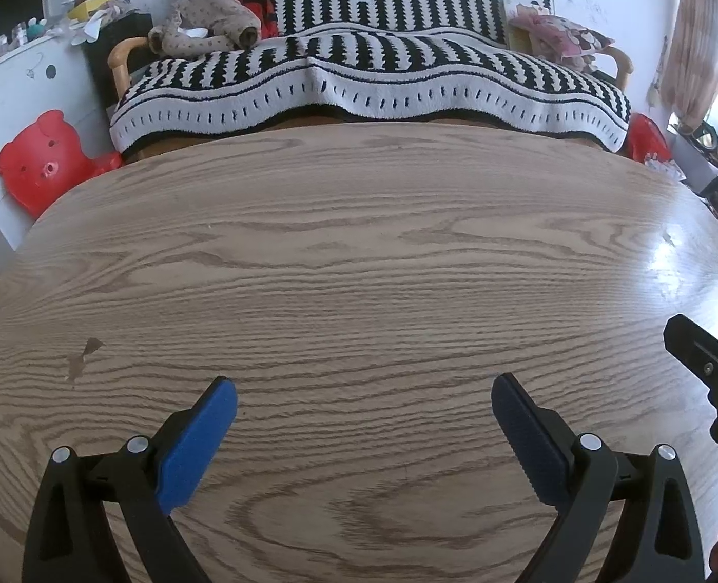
the spot at (x=438, y=483) vs the spot at (x=411, y=234) nearer:
spot at (x=438, y=483)
which nearer the spot at (x=160, y=244) or the spot at (x=145, y=503):
spot at (x=145, y=503)
point-to-point distance the spot at (x=411, y=234)–the spot at (x=160, y=244) (centimeters):
19.6
